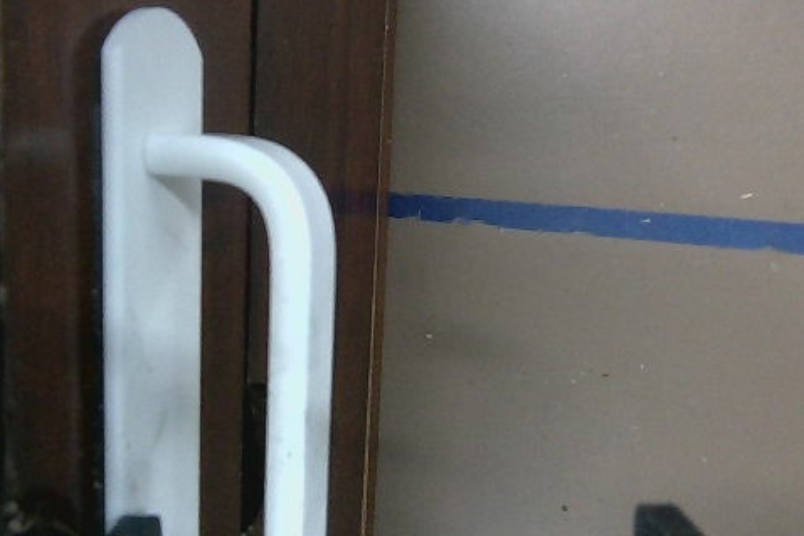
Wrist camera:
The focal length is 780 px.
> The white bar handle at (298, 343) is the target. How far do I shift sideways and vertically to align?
0.018 m left and 0.044 m up should do it.
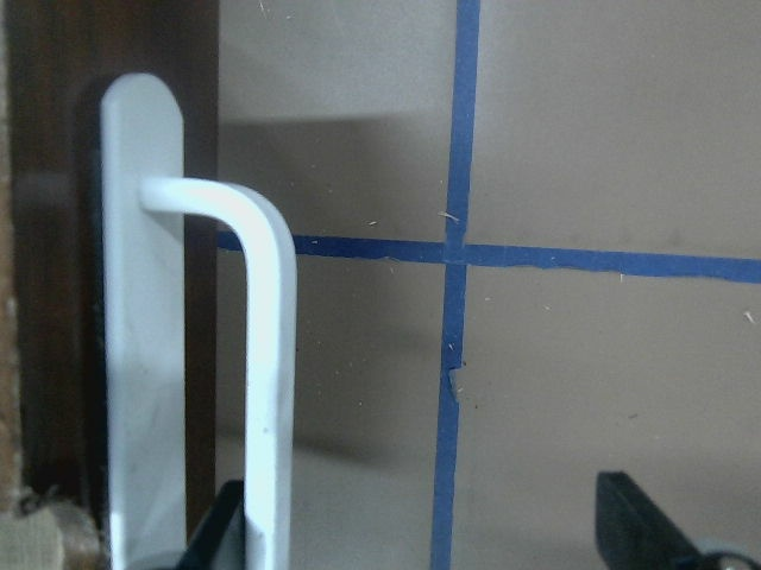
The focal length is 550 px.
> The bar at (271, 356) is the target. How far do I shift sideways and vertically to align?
0.038 m left and 0.046 m up should do it.
